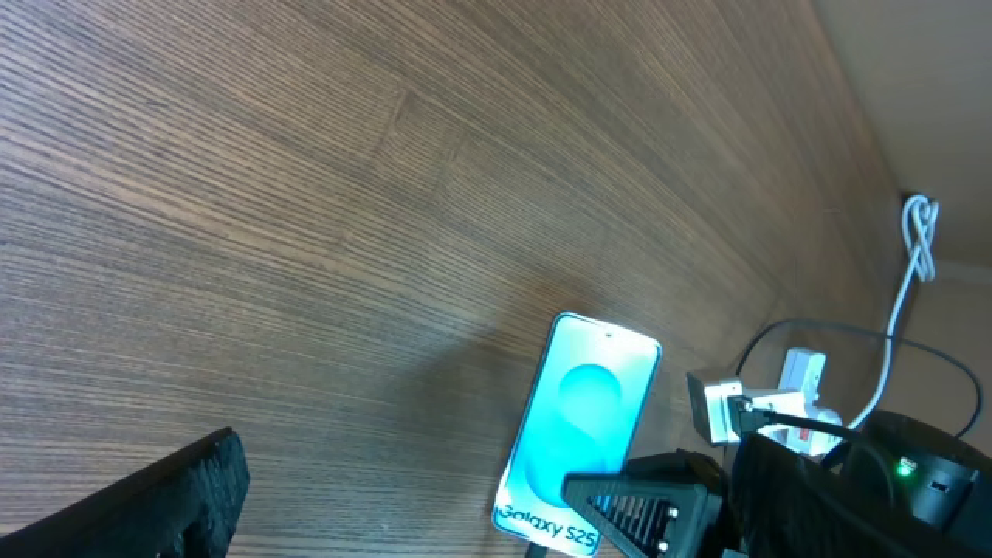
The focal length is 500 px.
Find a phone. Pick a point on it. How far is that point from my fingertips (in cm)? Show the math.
Where the fingertips would meet: at (491, 458), depth ≈ 9.5 cm
Phone: at (600, 358), depth ≈ 32.5 cm
Forward = object depth - fingertip depth = 32.5 - 9.5 = 23.0 cm
Right of the fingertips ≈ 6.8 cm
Down from the fingertips ≈ 1.7 cm
Total distance = √(forward² + right² + down²) = √(23.0² + 6.8² + 1.7²) = 24.0 cm
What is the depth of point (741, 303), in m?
0.474
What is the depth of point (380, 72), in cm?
23.0
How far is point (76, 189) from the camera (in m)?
0.174
